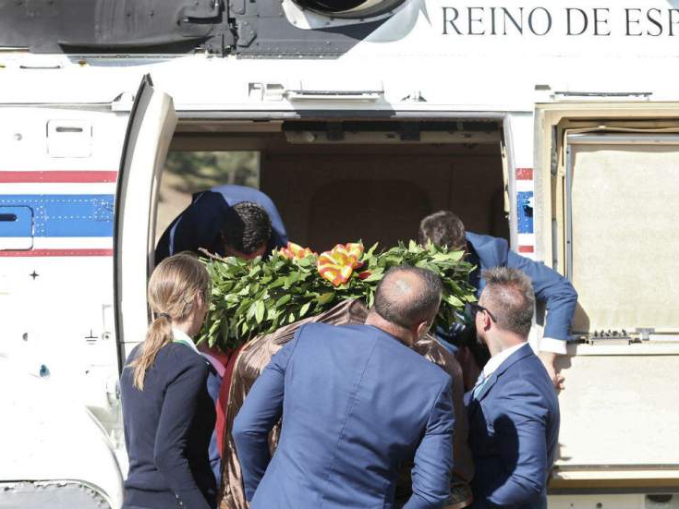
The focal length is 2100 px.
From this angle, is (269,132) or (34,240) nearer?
(34,240)

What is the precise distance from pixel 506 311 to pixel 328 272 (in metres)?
1.21

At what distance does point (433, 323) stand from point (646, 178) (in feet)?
5.70

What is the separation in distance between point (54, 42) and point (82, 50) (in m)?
0.14

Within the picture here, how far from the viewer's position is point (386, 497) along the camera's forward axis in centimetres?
637

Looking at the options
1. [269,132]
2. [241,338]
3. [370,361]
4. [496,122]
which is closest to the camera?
[370,361]

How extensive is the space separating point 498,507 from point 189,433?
3.51 feet

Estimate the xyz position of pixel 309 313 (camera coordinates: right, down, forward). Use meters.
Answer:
(-0.12, 0.24, 8.50)

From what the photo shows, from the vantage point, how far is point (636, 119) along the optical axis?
32.7ft

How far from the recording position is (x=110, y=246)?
387 inches

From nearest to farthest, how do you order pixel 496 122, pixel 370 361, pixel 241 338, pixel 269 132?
pixel 370 361 < pixel 241 338 < pixel 496 122 < pixel 269 132

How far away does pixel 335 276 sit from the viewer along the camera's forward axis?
27.5ft

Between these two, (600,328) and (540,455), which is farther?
(600,328)

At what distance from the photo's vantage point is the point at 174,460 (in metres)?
6.79

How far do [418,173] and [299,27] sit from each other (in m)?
5.54

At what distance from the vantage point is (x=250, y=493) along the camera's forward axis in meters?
6.96

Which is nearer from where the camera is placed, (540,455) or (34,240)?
(540,455)

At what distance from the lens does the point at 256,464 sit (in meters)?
6.71

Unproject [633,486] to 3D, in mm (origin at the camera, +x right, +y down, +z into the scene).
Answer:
(1356, 1070, 9684)

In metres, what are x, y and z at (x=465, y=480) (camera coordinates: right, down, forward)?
(0.44, 0.79, 7.33)

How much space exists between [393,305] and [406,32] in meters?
3.94

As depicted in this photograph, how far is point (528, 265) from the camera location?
9.62m

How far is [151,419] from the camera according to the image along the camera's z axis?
700 cm
